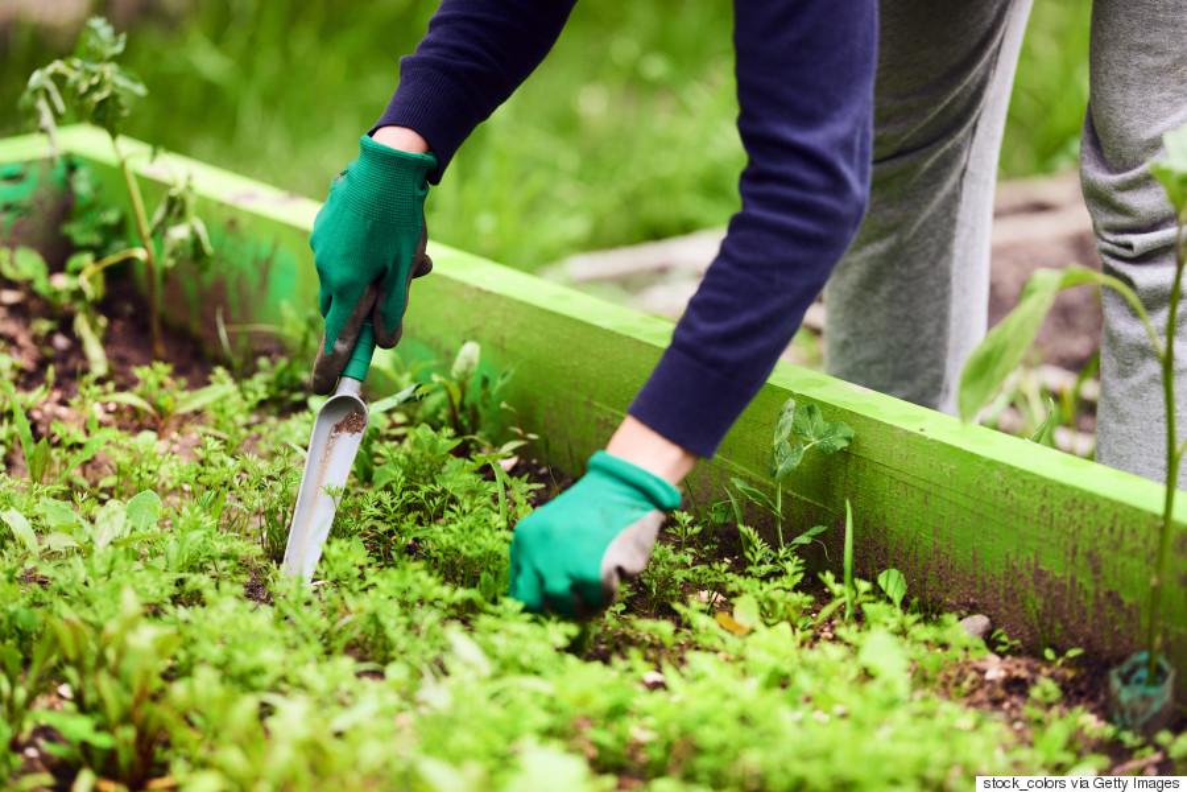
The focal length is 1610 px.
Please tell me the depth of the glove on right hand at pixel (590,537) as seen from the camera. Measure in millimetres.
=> Roughly 1078 mm from the viewpoint.
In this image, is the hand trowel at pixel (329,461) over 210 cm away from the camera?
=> Nope.
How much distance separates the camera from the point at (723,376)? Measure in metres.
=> I'd estimate 1.084 m.
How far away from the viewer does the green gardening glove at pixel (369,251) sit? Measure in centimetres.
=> It's 129.8 cm away.
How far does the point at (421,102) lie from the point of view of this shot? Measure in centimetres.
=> Around 129.7 cm.
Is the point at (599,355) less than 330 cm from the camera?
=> Yep.
